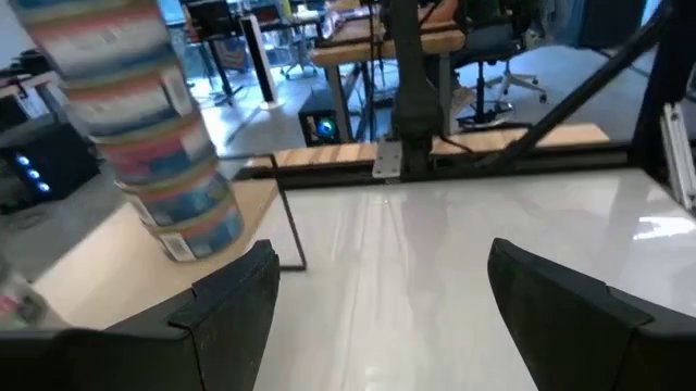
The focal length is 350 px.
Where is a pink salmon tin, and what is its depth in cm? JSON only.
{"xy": [153, 153], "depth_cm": 26.3}
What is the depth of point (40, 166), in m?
2.609
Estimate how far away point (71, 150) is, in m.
2.807
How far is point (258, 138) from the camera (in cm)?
294.5
